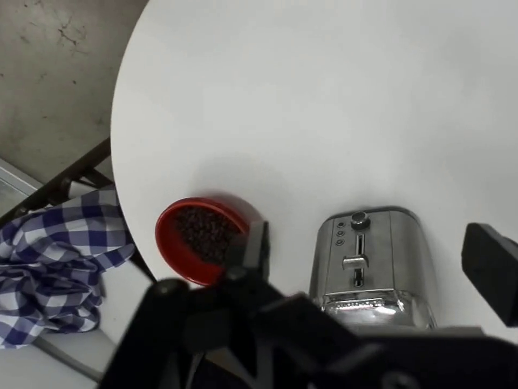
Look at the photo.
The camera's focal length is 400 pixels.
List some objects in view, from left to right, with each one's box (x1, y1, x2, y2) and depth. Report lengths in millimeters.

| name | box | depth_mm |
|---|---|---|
| red bowl | [155, 197, 249, 286] | 666 |
| silver toaster | [310, 207, 437, 331] | 472 |

